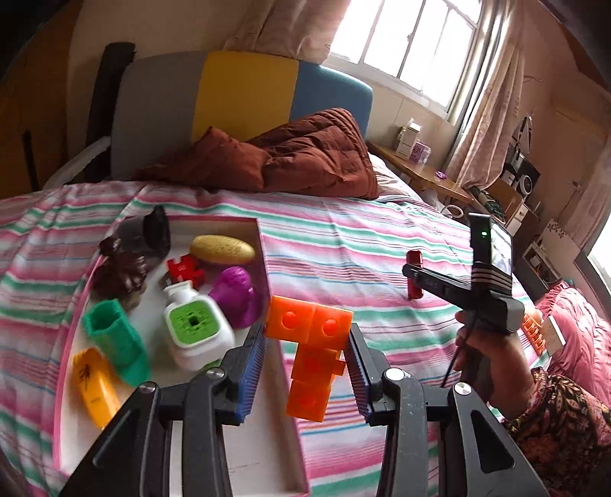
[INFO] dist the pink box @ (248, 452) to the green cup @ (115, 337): 12.8 cm
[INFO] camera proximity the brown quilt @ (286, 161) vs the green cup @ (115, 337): the green cup
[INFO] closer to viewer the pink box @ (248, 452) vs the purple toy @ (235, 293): the pink box
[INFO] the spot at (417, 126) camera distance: 96.4 cm
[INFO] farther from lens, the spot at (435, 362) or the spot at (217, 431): the spot at (435, 362)
